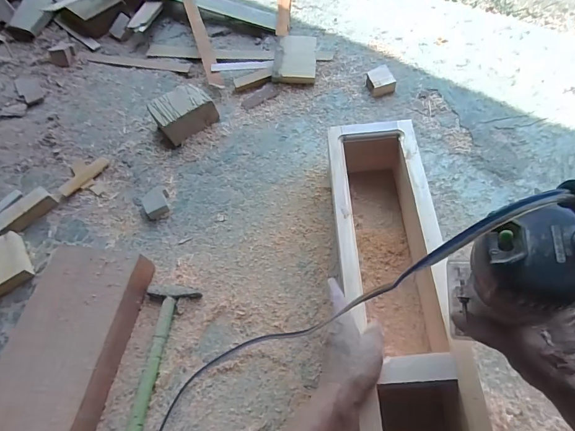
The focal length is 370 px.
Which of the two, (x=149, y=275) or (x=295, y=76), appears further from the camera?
(x=295, y=76)

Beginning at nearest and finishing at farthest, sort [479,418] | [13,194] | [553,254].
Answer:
[553,254] < [479,418] < [13,194]

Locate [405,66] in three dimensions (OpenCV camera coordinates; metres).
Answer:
(0.281, -0.353, 0.853)

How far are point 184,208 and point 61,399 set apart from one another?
0.361 meters

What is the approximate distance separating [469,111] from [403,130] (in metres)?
0.242

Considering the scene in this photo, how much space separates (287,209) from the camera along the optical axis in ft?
2.338

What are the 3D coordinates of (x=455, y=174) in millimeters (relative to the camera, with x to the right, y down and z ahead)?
(327, -80, 695)

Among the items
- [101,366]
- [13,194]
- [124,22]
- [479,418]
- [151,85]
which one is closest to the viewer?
[479,418]

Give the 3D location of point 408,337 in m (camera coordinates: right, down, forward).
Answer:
(0.189, 0.191, 0.561)

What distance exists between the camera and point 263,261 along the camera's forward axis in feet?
2.182

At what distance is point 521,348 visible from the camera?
0.988 ft

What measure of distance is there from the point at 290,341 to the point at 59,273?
1.296ft

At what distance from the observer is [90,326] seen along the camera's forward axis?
1.916ft

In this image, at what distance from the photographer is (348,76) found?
860 mm

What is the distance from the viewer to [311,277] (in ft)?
2.093

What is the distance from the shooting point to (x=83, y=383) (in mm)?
547

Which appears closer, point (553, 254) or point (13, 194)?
point (553, 254)

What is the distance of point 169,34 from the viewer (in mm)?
1049

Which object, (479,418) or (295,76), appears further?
(295,76)

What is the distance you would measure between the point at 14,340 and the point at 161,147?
0.445m

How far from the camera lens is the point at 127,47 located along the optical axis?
1047mm

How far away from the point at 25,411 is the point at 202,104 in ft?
1.987

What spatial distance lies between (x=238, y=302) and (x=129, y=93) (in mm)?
630
